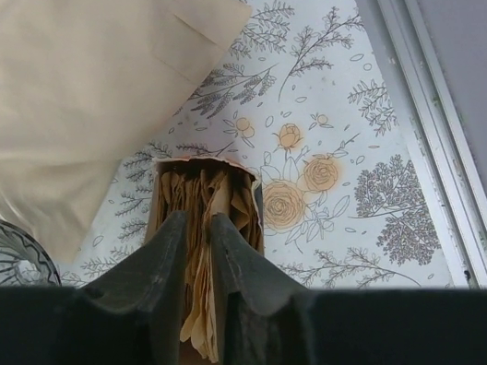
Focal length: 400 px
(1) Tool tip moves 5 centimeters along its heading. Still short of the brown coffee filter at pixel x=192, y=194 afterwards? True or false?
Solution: false
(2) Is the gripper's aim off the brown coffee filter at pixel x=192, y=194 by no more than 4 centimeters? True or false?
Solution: true
